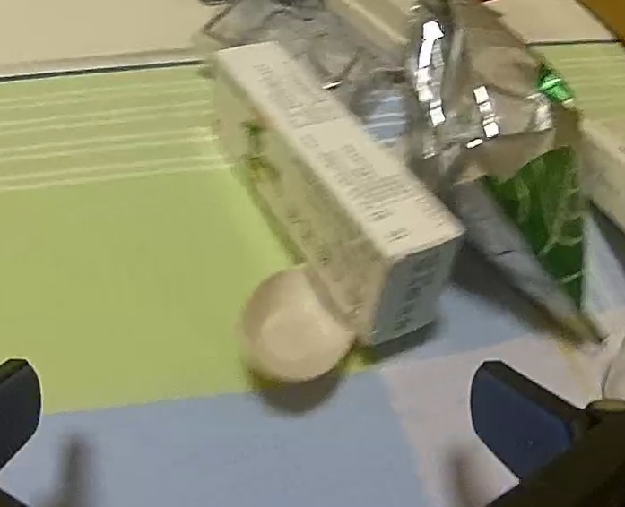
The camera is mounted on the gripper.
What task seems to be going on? Picking up tabletop items
Tell me how far into the scene the long white box near <331, 186> sits, measured from the camera. Answer in a sentence. From where the picture was taken, the long white box near <331, 186> is about 7.7 inches away.
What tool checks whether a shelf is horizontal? A spirit level
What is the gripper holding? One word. Nothing
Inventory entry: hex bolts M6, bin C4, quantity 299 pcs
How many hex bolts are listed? 299 pcs
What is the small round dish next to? The small round dish is next to the end of a white box.
